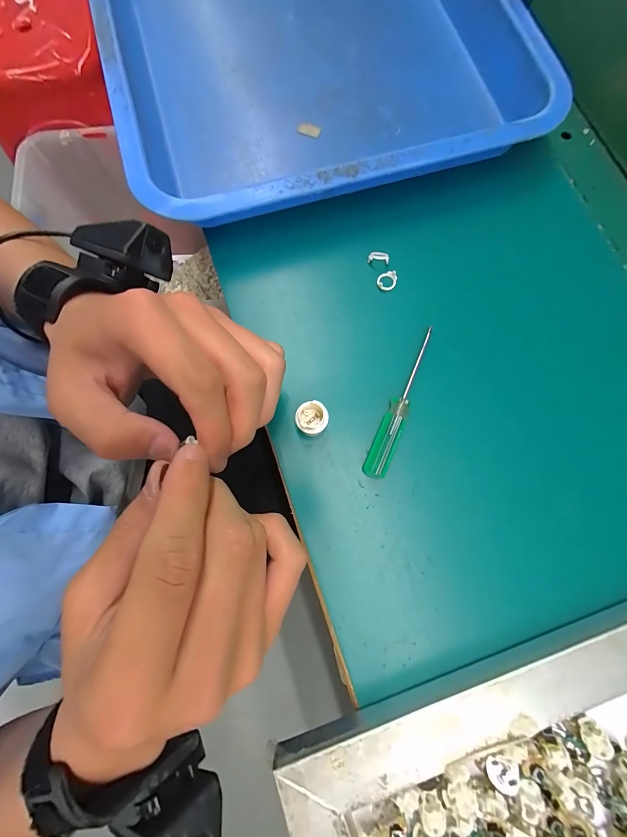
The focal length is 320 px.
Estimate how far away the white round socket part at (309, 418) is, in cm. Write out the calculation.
Endpoints: (312, 400), (312, 436)
Physical size: about 2.3 cm
Size in the image = 436 - 400 = 36 px
Distance = focal length * physical size / size in the image = 320 * 2.3 / 36 = 20.4 cm
